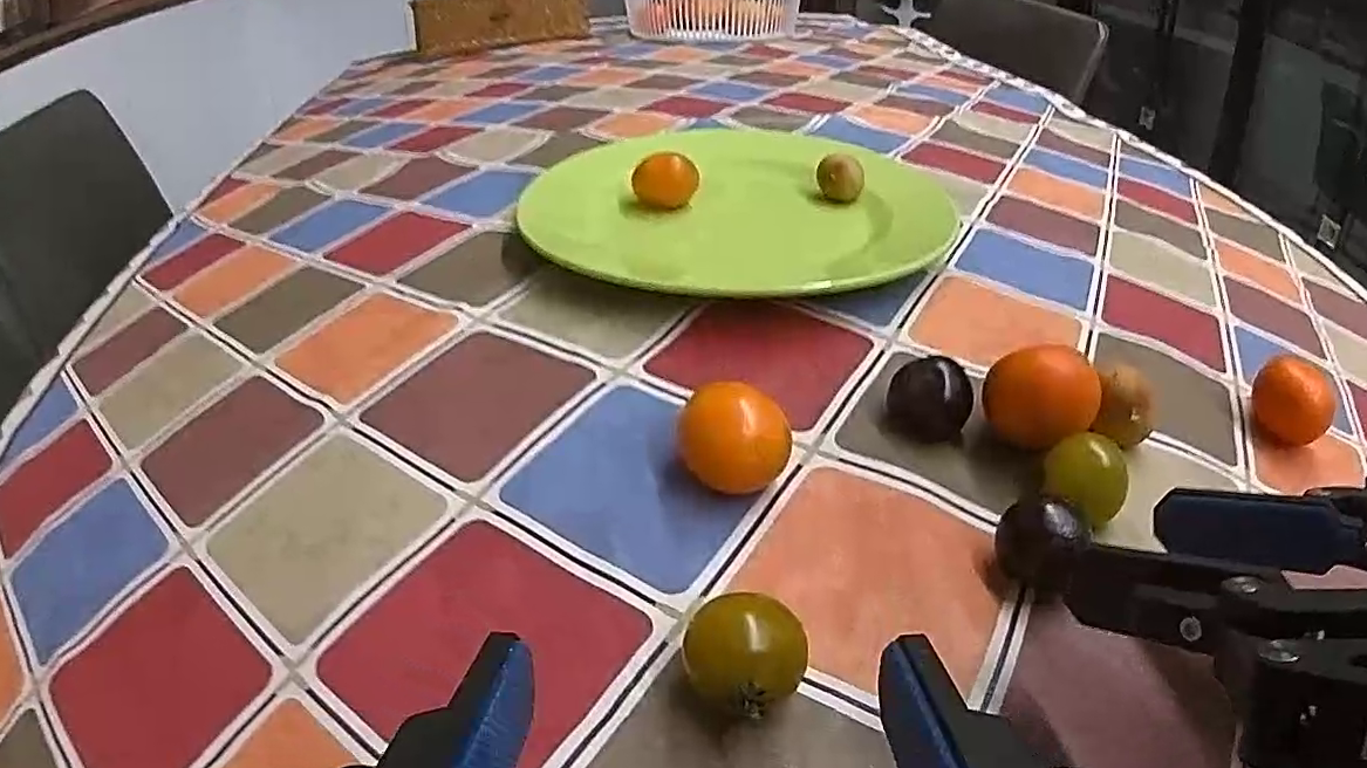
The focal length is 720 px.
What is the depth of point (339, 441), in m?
0.228
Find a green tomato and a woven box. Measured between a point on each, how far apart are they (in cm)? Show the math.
Green tomato: pixel (744, 653), depth: about 14.4 cm
Woven box: pixel (499, 18), depth: about 82.5 cm
Difference in the image plane: about 71.6 cm
Depth difference = 82.5 - 14.4 = 68.1 cm
Straight-line distance = sqrt(difference in the image plane^2 + depth difference^2) = sqrt(71.6^2 + 68.1^2) = 98.8 cm
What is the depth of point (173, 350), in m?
0.283
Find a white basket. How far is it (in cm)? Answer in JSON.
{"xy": [715, 6], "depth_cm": 80.4}
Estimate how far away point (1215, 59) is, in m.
1.128
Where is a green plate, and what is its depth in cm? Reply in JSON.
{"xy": [737, 255], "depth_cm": 31.5}
